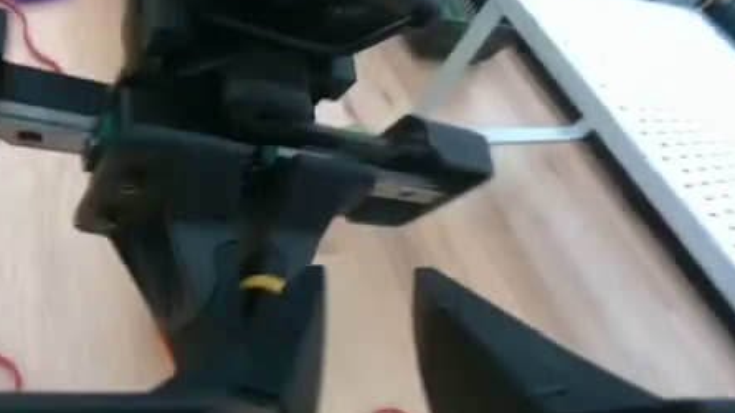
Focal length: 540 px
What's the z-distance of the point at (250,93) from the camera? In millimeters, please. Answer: 133 mm
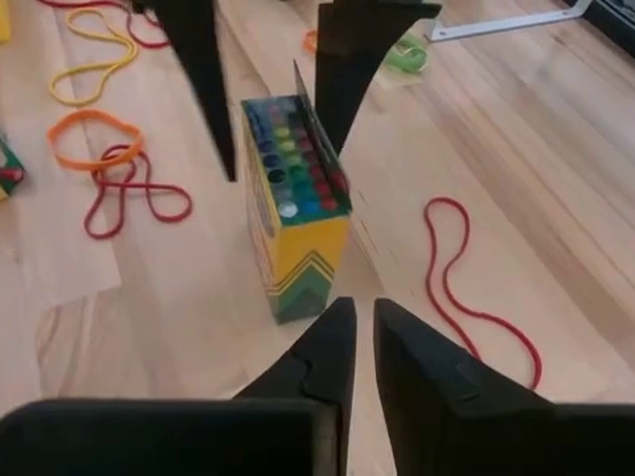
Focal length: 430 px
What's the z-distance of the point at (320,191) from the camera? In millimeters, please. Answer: 167 mm
